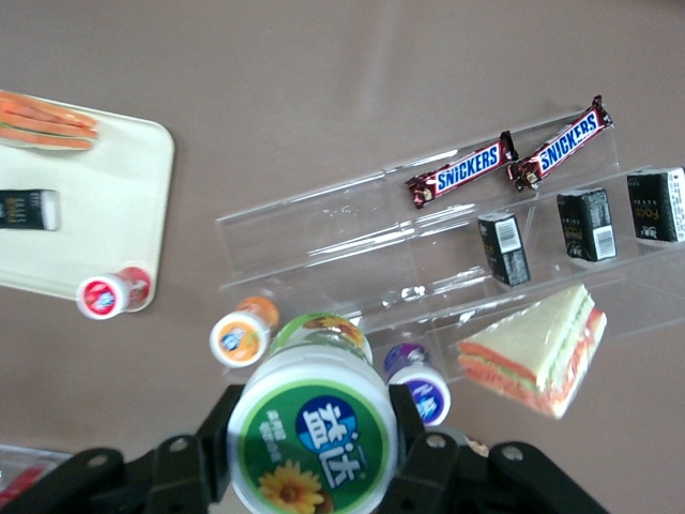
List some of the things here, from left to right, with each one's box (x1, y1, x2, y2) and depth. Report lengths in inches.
- white tray: [0, 103, 173, 303], 22.4 in
- clear plastic tray: [217, 128, 682, 380], 22.4 in
- Snickers candy bar: [406, 131, 518, 209], 20.3 in
- triangular sandwich: [458, 285, 607, 419], 13.4 in
- black small box: [478, 212, 531, 286], 16.5 in
- Snickers candy bar: [507, 95, 613, 191], 20.0 in
- black small box: [557, 188, 616, 262], 16.6 in
- black small box: [627, 167, 685, 242], 16.7 in

